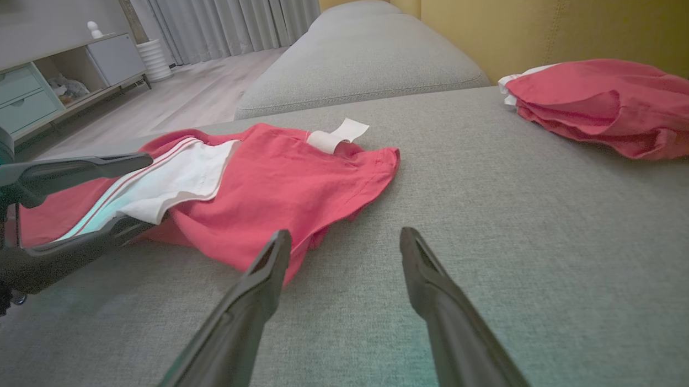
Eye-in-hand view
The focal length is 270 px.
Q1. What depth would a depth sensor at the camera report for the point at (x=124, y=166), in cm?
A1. 17.4 centimetres

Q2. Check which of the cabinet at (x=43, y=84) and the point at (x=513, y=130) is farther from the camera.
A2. the cabinet at (x=43, y=84)

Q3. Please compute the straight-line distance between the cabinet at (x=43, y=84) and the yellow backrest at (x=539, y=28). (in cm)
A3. 252.2 centimetres

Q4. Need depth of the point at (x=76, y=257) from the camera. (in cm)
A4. 13.7 centimetres

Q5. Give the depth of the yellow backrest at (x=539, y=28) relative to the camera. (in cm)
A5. 46.7 centimetres

